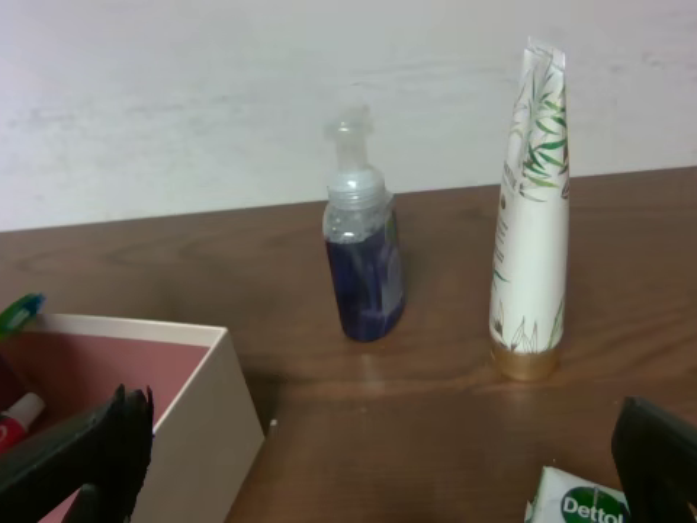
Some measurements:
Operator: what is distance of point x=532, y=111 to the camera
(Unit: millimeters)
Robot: ~242 millimeters
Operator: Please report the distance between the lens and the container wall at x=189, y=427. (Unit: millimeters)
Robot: ~223 millimeters
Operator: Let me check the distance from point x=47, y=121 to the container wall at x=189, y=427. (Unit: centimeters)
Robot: ~50.9 centimeters
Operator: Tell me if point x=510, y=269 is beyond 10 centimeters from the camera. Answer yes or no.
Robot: Yes
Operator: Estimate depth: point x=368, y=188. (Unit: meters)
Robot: ~0.324 meters
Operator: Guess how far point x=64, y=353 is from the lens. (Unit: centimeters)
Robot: ~30.3 centimeters
